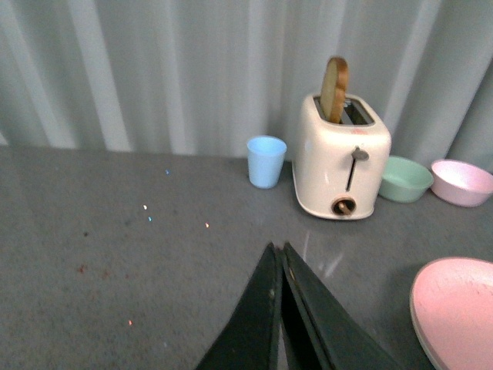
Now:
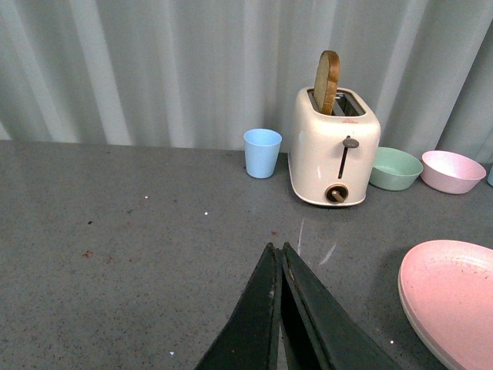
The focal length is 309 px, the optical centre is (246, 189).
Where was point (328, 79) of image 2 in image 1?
[336, 86]
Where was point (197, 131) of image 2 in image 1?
[199, 138]
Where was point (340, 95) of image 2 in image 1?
[348, 103]
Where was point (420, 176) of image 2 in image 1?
[431, 188]
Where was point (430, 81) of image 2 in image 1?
[441, 88]
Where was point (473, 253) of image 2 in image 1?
[489, 273]
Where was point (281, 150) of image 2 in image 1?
[286, 159]
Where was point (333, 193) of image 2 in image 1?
[341, 206]
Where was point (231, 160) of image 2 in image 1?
[234, 169]
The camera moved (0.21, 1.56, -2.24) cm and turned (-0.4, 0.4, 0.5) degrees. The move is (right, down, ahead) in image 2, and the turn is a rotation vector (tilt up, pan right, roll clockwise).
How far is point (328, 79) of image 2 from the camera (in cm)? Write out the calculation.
Match in image 1: (336, 86)
Lens distortion: small
With the camera's turn undone = (336, 86) rotated by (0.4, -0.4, -0.5) degrees = (333, 83)
Parallax in x = 333 − 328 = 5 px, too small to triangulate
Depth ≈ 51.3 cm
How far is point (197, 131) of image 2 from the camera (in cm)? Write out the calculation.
Match in image 1: (199, 138)
Lens distortion: small
With the camera's turn undone = (199, 138) rotated by (0.4, -0.4, -0.5) degrees = (196, 136)
Parallax in y = 136 − 131 = 5 px, too small to triangulate
Depth ≈ 73.9 cm
